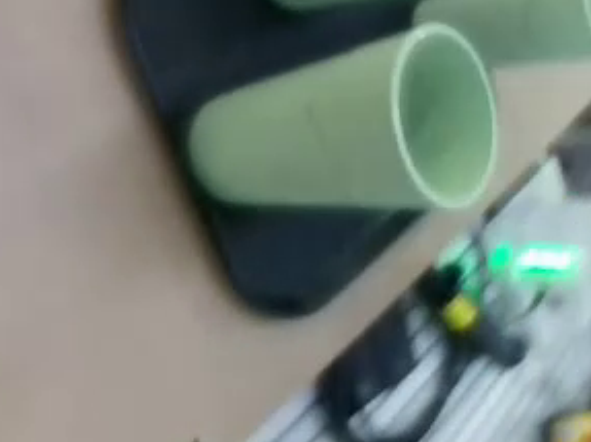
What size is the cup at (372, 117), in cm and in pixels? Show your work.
Real span ≈ 16.7 cm
Edge pixels: (196, 117), (495, 117)
Apparent span = 495 - 196 = 299 px
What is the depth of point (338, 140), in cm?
34.4
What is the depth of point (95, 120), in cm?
38.0
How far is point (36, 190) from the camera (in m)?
0.351
